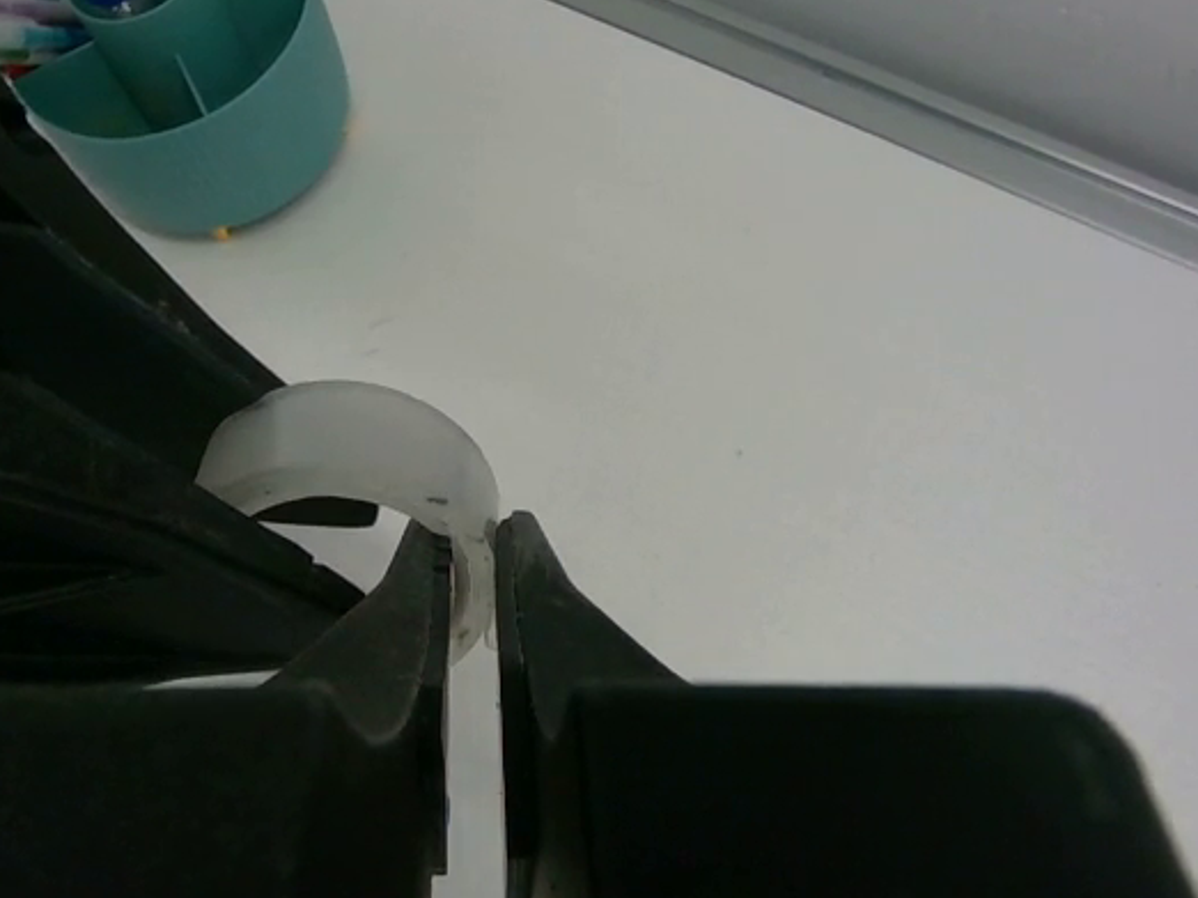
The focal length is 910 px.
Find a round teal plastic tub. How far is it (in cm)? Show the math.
Location: (223, 44)
Edges: (104, 16), (341, 146)
Size in the image = sqrt((341 - 104)^2 + (146 - 16)^2) = 270 px
True size ≈ 12.3 cm
Distance = focal length * true size / size in the image = 910 * 12.3 / 270 = 41.5 cm
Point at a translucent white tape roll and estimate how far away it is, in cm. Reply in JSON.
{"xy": [366, 442], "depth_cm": 13.4}
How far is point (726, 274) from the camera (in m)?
0.429
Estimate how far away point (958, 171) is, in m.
0.439
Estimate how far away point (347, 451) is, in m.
0.133
